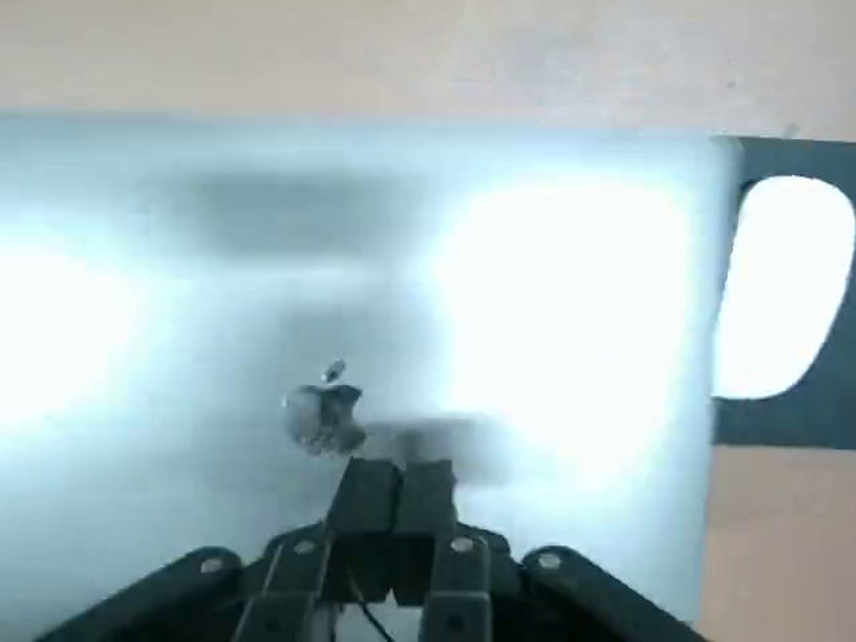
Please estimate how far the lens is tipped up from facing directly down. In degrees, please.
15

